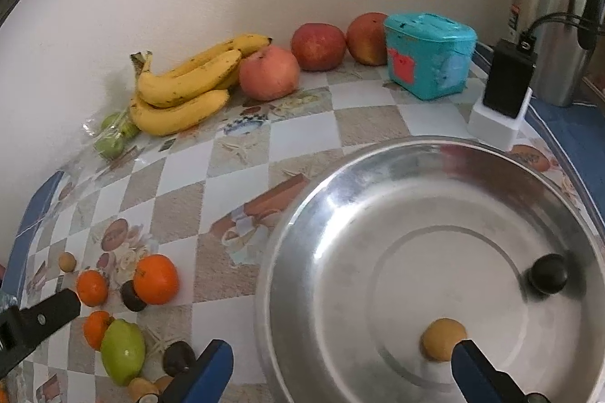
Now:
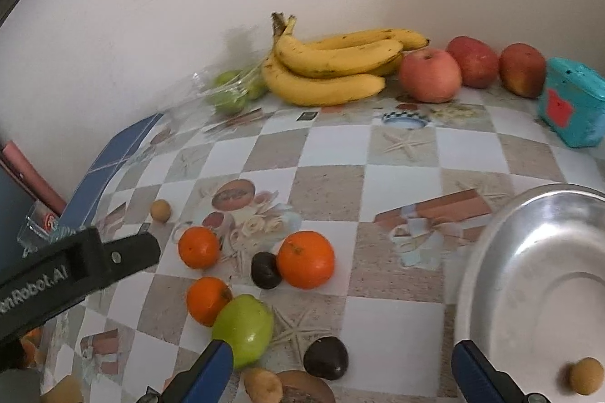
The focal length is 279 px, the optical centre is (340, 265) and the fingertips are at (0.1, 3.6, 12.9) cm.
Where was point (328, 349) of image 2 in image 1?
[176, 352]
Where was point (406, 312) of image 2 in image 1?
[239, 307]
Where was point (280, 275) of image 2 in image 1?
[140, 297]
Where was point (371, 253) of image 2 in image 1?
[208, 261]
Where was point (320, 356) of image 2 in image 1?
[170, 360]
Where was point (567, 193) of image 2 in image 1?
[392, 149]
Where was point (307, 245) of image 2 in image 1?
[147, 268]
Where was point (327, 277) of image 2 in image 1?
[173, 290]
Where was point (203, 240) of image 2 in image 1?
[91, 281]
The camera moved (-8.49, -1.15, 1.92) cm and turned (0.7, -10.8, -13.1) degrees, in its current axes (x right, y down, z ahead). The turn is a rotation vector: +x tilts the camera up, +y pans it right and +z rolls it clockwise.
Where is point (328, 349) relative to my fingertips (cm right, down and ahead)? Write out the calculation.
Match in image 1: (176, 352)
Lens distortion: too large to triangulate
Depth ≈ 15.8 cm
Right of the camera = (x − centre x) × depth ÷ focal length = (328 − 340) × 15.8 ÷ 279 = -0.7 cm
Down from the camera = (y − centre y) × depth ÷ focal length = (349 − 265) × 15.8 ÷ 279 = 4.8 cm
From the fingertips = (right, down, depth) − fingertips = (-0.7, 4.8, 15.8) − (0.1, 3.6, 12.9) = (-0.8, 1.2, 2.9) cm
Would closing now pinch that exact spot? no
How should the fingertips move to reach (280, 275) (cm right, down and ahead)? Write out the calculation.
Match in image 1: (140, 297)
Lens distortion: too large to triangulate
Depth ≈ 19.7 cm
Right of the camera = (x − centre x) × depth ÷ focal length = (280 − 340) × 19.7 ÷ 279 = -4.2 cm
Down from the camera = (y − centre y) × depth ÷ focal length = (275 − 265) × 19.7 ÷ 279 = 0.7 cm
From the fingertips = (right, down, depth) − fingertips = (-4.2, 0.7, 19.7) − (0.1, 3.6, 12.9) = (-4.3, -2.9, 6.8) cm
Would closing now pinch that exact spot? no
